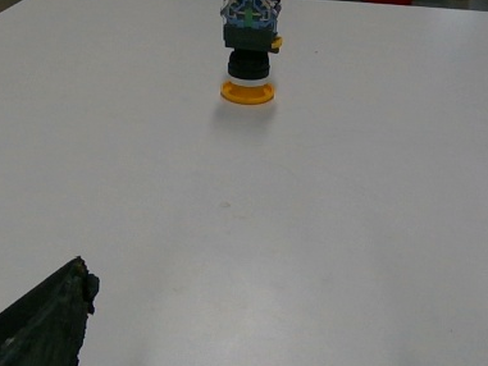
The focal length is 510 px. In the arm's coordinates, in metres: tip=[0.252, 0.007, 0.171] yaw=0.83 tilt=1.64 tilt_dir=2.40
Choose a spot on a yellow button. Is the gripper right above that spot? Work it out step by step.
Yellow button: pixel (250, 49)
Spot straight below the gripper: below the image
Gap right in the image: about -0.009 m
Gap up in the image: about 0.266 m
Image right, in the arm's axes = (cos(yaw), sin(yaw)) = (cos(0.83), sin(0.83)) = (0.675, 0.738)
Image up, in the arm's axes = (-sin(yaw), cos(yaw)) = (-0.738, 0.675)
Move = gap right * image right + gap up * image up = -0.009 * (0.675, 0.738) + 0.266 * (-0.738, 0.675) = (-0.202, 0.173) m
Goal = tip + move = (0.252, 0.007) + (-0.202, 0.173) = (0.050, 0.180) m
Length of the move = sqrt((-0.202)^2 + 0.173^2) = 0.266 m
Lined up (within 0.02 m)? 0.266 >= 0.02, so no
